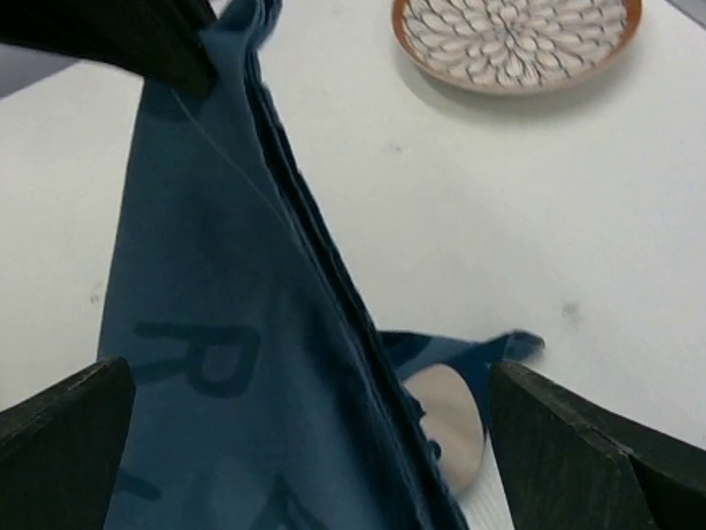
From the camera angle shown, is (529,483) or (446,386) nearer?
(529,483)

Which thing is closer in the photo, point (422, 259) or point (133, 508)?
point (133, 508)

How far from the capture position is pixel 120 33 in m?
0.164

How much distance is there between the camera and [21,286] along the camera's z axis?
50.2 centimetres

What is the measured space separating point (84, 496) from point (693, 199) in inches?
18.85

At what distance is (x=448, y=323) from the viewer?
1.458 feet

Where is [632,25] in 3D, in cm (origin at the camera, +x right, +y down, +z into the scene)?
(22.7, -19.5, 53.9)

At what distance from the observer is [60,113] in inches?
23.83

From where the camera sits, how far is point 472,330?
1.446 ft

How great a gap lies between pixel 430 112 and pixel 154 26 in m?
0.415

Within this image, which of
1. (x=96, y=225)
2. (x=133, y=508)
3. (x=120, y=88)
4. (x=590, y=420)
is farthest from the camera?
(x=120, y=88)

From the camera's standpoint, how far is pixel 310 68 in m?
0.595

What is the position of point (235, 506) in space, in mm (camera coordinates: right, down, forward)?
(-62, 128, 329)

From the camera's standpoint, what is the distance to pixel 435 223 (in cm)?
49.0

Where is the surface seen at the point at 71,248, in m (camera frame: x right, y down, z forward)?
(-0.236, -0.014, 0.518)

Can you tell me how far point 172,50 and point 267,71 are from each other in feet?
1.490

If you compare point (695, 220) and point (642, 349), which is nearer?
point (642, 349)

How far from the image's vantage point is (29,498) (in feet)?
0.304

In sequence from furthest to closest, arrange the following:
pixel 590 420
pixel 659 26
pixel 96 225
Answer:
pixel 659 26 > pixel 96 225 > pixel 590 420

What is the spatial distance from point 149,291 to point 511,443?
0.166 m

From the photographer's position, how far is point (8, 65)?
0.647 metres

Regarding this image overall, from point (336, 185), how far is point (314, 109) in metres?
0.090

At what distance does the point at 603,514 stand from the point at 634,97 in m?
0.515
